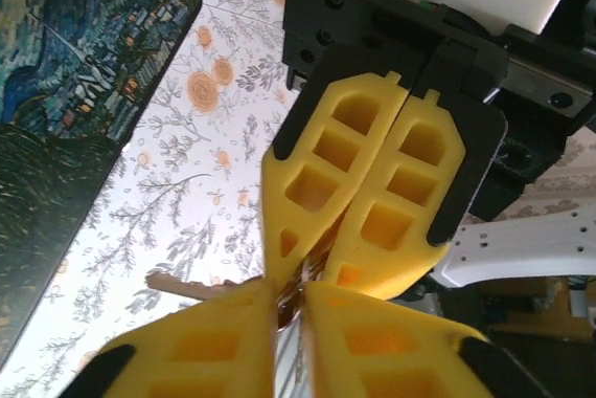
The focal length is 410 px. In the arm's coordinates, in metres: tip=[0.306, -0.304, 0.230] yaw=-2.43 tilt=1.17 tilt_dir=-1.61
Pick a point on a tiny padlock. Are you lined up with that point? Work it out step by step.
Tiny padlock: at (289, 302)
Going straight down, the gripper lands at: (285, 296)
Error right in the image ≈ 0.002 m
Error up in the image ≈ -0.002 m
Image right, in the arm's axes = (cos(yaw), sin(yaw)) = (cos(-2.43), sin(-2.43)) = (-0.757, -0.653)
Image up, in the arm's axes = (-sin(yaw), cos(yaw)) = (0.653, -0.757)
Move = error right * image right + error up * image up = 0.002 * (-0.757, -0.653) + (-0.002) * (0.653, -0.757) = (-0.003, 0.000) m
New position = tip + move = (0.306, -0.304) + (-0.003, 0.000) = (0.303, -0.304) m
Length of the move = sqrt((-0.003)^2 + 0.000^2) = 0.003 m
Lined up (within 0.02 m)? 0.003 < 0.02, so yes
